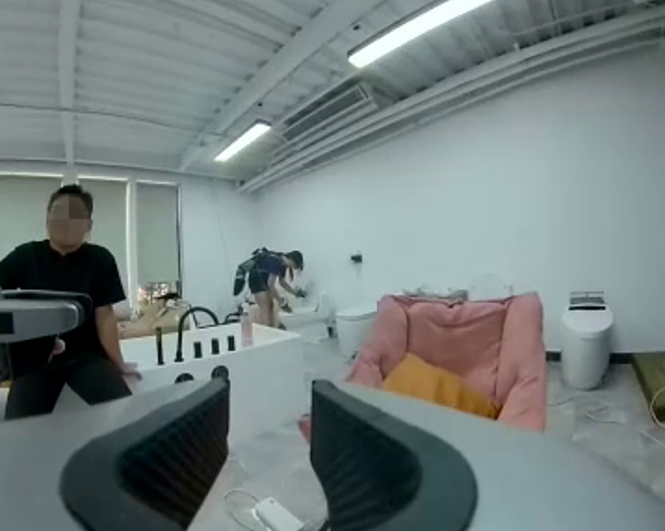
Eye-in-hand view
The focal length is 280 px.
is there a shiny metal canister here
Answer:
Nope
Find the pillow. Give the pixel, then the depth in centimeters.
Answer:
<437, 383>, 87 cm
distance from camera to point <49, 99> (centimeters)? Roughly is fine. Answer in a sentence.
Answer:
Measured from the camera, point <49, 99> is 166 cm away.
